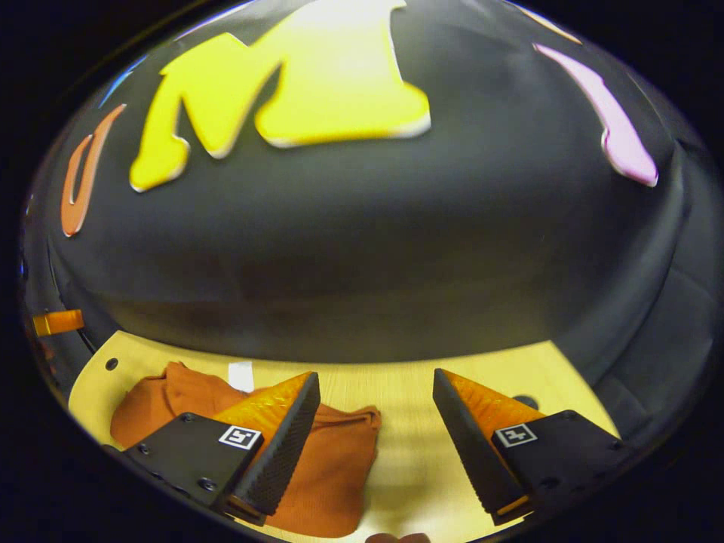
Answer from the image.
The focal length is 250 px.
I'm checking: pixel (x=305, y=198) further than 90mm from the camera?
Yes

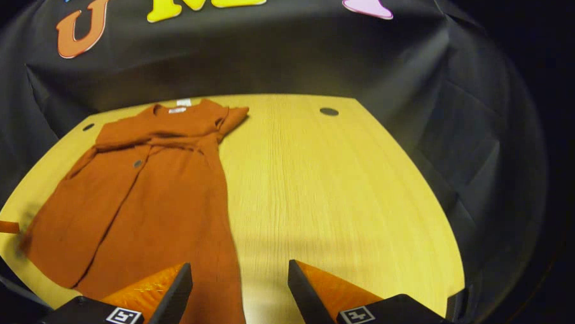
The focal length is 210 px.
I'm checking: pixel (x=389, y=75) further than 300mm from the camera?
Yes

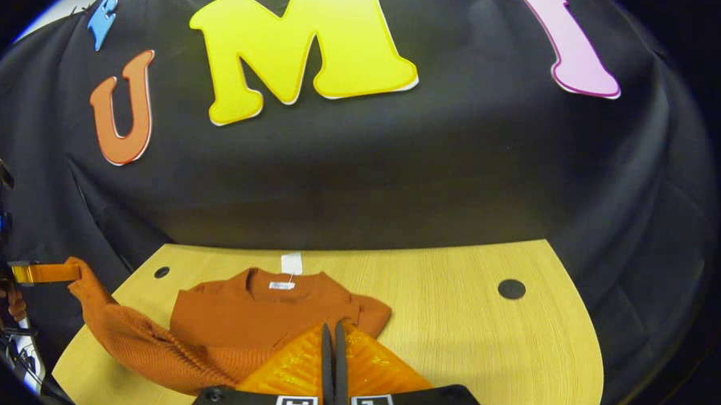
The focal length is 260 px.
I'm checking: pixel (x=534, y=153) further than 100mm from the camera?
Yes

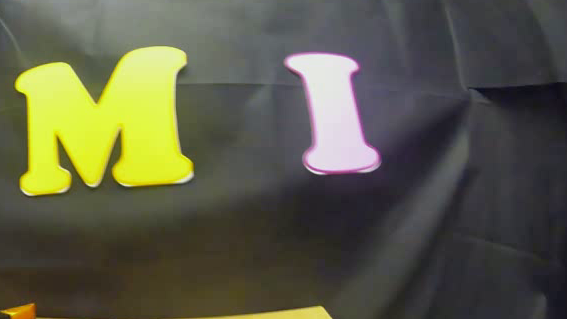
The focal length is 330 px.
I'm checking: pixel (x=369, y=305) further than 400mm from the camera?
Yes

